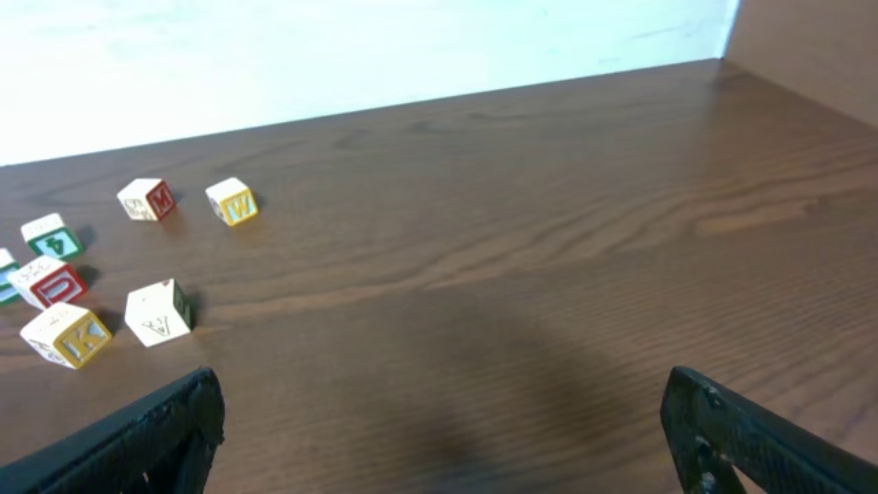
52 cm forward along the gripper axis — would that still leave it short of the red-faced cube at (54,283)? True or false? -> False
Left or right of the claw is the red-faced cube at (54,283)? -> left
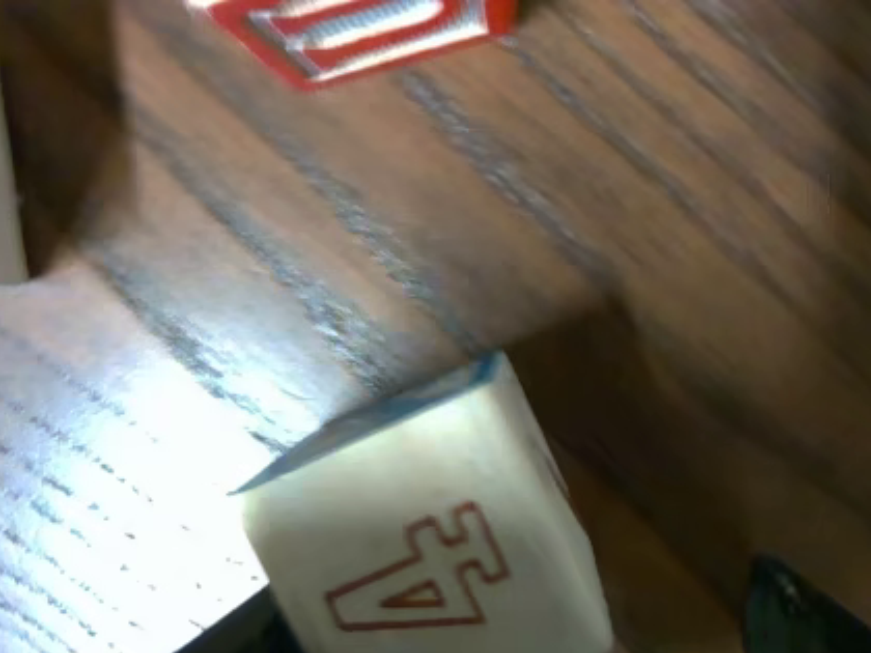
2.7 cm forward along the gripper axis — would that still leave it short of the red-edged cube at (359,32)? True or false? -> False
Left or right of the claw is the red-edged cube at (359,32)? -> left
